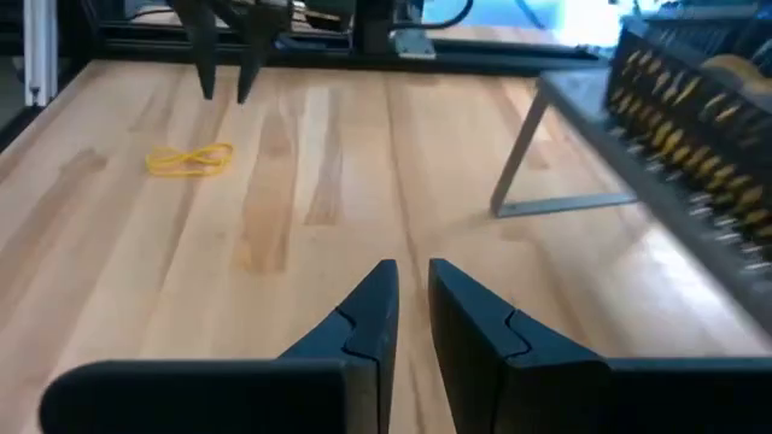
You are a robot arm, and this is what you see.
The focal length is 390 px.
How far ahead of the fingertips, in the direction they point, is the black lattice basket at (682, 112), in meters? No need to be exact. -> About 0.10 m along the axis.
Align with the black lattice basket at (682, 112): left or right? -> Right!
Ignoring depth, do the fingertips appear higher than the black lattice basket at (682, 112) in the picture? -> No.
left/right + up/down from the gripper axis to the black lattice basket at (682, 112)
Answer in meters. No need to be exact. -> Move 0.13 m right and 0.04 m up.
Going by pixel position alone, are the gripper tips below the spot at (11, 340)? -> No.
